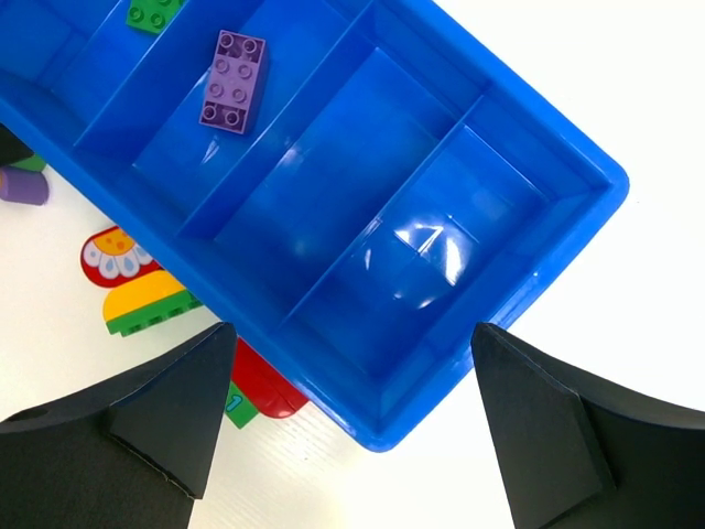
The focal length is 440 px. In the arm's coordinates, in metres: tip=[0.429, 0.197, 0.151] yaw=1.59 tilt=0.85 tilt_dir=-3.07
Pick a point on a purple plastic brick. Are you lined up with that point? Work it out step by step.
Purple plastic brick: at (236, 77)
Spot straight below the gripper: (368, 297)
Offset right in the picture ≈ -0.086 m
Offset up in the picture ≈ 0.148 m
Picture right, in the arm's axes = (cos(yaw), sin(yaw)) = (cos(1.59), sin(1.59)) = (-0.019, 1.000)
Picture up, in the arm's axes = (-sin(yaw), cos(yaw)) = (-1.000, -0.019)
Move = offset right * picture right + offset up * picture up = -0.086 * (-0.019, 1.000) + 0.148 * (-1.000, -0.019) = (-0.146, -0.089) m
Target = tip + move = (0.429, 0.197) + (-0.146, -0.089) = (0.283, 0.108) m
Length of the move = sqrt((-0.146)^2 + (-0.089)^2) = 0.171 m
Lined up (within 0.02 m)? 0.171 >= 0.02, so no
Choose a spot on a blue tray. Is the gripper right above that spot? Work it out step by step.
Blue tray: at (348, 274)
Spot straight below the gripper: (368, 297)
Offset right in the picture ≈ -0.015 m
Offset up in the picture ≈ 0.016 m
Picture right, in the arm's axes = (cos(yaw), sin(yaw)) = (cos(1.59), sin(1.59)) = (-0.019, 1.000)
Picture up, in the arm's axes = (-sin(yaw), cos(yaw)) = (-1.000, -0.019)
Move = offset right * picture right + offset up * picture up = -0.015 * (-0.019, 1.000) + 0.016 * (-1.000, -0.019) = (-0.016, -0.015) m
Target = tip + move = (0.429, 0.197) + (-0.016, -0.015) = (0.413, 0.182) m
Length of the move = sqrt((-0.016)^2 + (-0.015)^2) = 0.022 m
Lined up (within 0.02 m)? 0.022 >= 0.02, so no
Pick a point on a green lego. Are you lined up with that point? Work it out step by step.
Green lego: at (143, 17)
Spot straight below the gripper: (368, 297)
Offset right in the picture ≈ -0.155 m
Offset up in the picture ≈ 0.197 m
Picture right, in the arm's axes = (cos(yaw), sin(yaw)) = (cos(1.59), sin(1.59)) = (-0.019, 1.000)
Picture up, in the arm's axes = (-sin(yaw), cos(yaw)) = (-1.000, -0.019)
Move = offset right * picture right + offset up * picture up = -0.155 * (-0.019, 1.000) + 0.197 * (-1.000, -0.019) = (-0.194, -0.159) m
Target = tip + move = (0.429, 0.197) + (-0.194, -0.159) = (0.235, 0.038) m
Length of the move = sqrt((-0.194)^2 + (-0.159)^2) = 0.251 m
Lined up (within 0.02 m)? 0.251 >= 0.02, so no
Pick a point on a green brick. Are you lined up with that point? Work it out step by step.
Green brick: at (240, 410)
Spot straight below the gripper: (368, 297)
Offset right in the picture ≈ -0.086 m
Offset up in the picture ≈ -0.075 m
Picture right, in the arm's axes = (cos(yaw), sin(yaw)) = (cos(1.59), sin(1.59)) = (-0.019, 1.000)
Picture up, in the arm's axes = (-sin(yaw), cos(yaw)) = (-1.000, -0.019)
Move = offset right * picture right + offset up * picture up = -0.086 * (-0.019, 1.000) + (-0.075) * (-1.000, -0.019) = (0.077, -0.085) m
Target = tip + move = (0.429, 0.197) + (0.077, -0.085) = (0.506, 0.112) m
Length of the move = sqrt(0.077^2 + (-0.085)^2) = 0.115 m
Lined up (within 0.02 m)? 0.115 >= 0.02, so no
